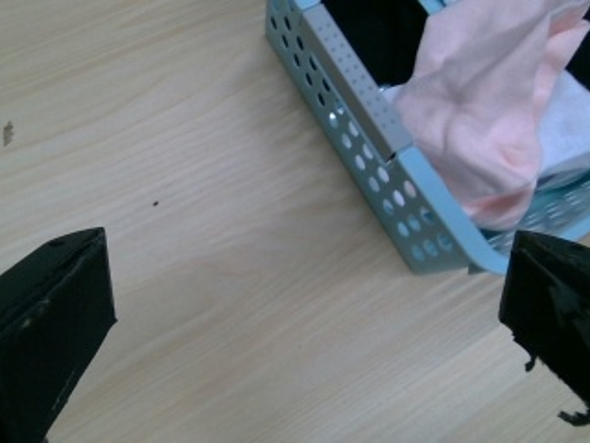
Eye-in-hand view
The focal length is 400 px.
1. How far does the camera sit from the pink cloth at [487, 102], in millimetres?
229 millimetres
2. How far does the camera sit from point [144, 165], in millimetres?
239 millimetres
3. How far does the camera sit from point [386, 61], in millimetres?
272 millimetres
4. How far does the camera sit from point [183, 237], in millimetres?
231 millimetres
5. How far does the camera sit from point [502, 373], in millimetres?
239 millimetres
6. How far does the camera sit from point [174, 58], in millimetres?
260 millimetres
